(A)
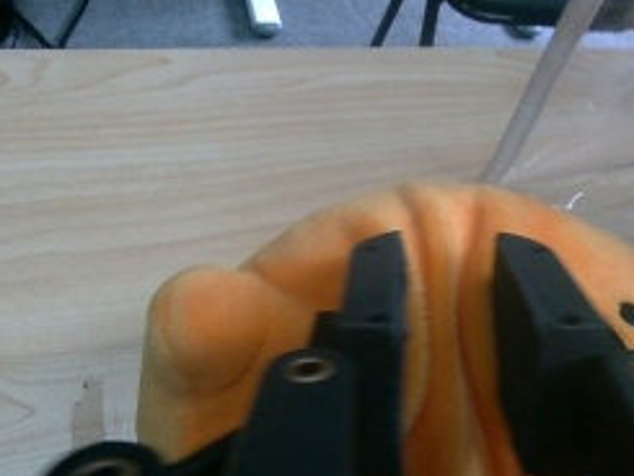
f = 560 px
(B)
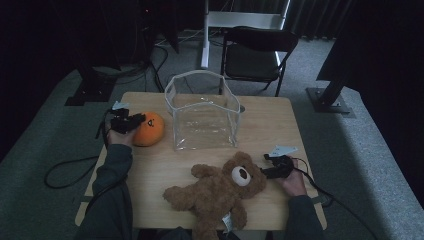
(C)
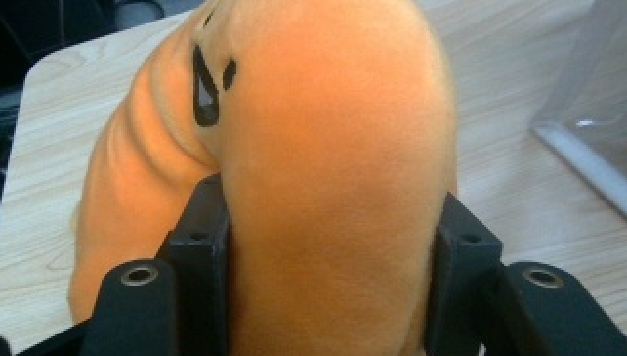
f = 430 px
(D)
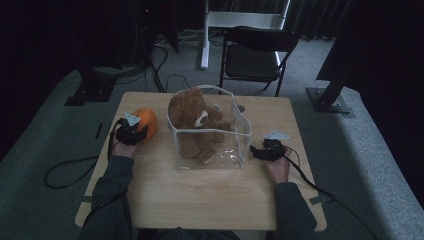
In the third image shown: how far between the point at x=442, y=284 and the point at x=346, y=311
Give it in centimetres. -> 1.9 cm.
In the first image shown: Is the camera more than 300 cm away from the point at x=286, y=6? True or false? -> False.
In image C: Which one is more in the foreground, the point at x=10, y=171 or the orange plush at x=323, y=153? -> The orange plush at x=323, y=153.
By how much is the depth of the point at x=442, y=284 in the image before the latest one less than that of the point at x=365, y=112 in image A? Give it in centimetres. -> 22.3 cm.
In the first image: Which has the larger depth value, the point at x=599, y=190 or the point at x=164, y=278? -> The point at x=599, y=190.
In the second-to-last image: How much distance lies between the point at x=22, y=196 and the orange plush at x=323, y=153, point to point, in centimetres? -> 22.7 cm.
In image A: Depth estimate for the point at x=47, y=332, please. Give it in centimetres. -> 20.8 cm.
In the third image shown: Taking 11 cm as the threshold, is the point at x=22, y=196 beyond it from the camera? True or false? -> True.
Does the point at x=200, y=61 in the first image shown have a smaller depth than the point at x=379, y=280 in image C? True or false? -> False.
